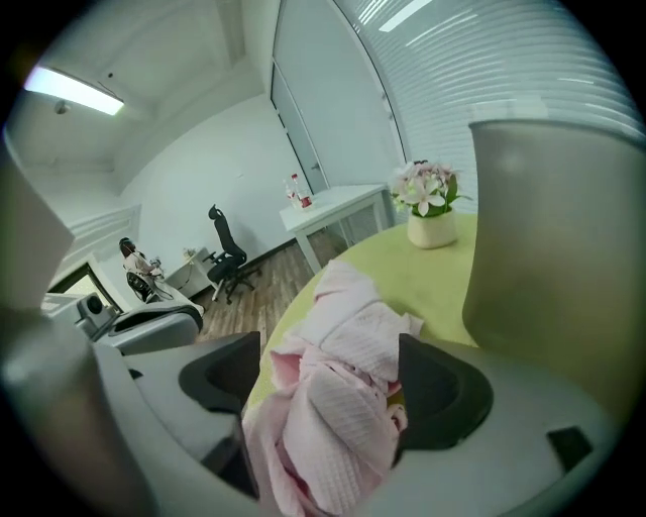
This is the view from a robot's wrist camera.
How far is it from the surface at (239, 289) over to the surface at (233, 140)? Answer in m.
2.32 metres

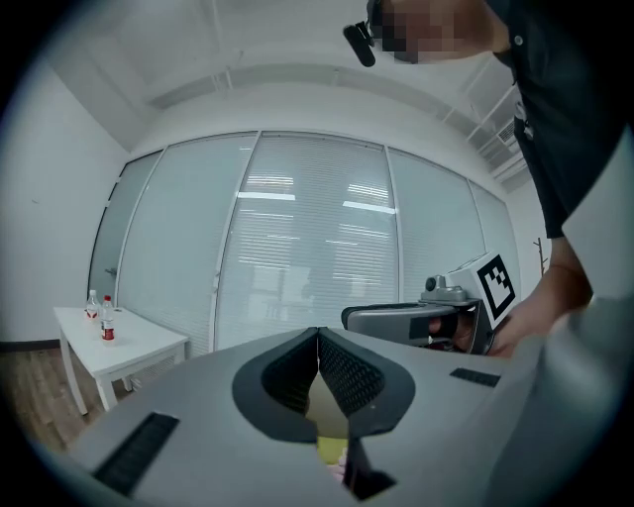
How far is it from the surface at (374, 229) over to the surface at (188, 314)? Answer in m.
1.31 metres

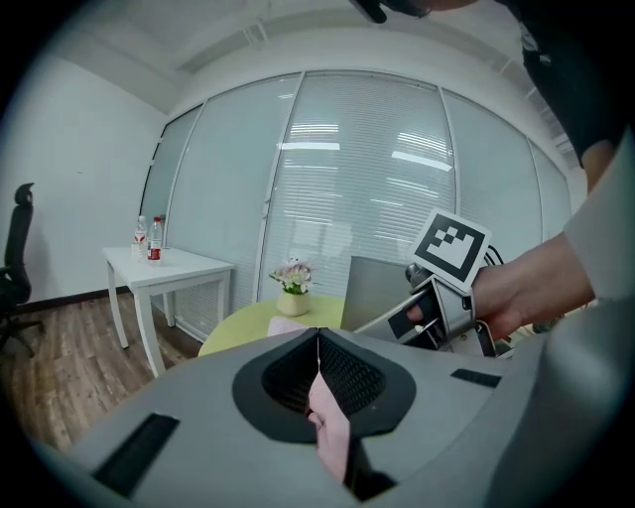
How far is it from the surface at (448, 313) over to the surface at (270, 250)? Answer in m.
0.88 metres

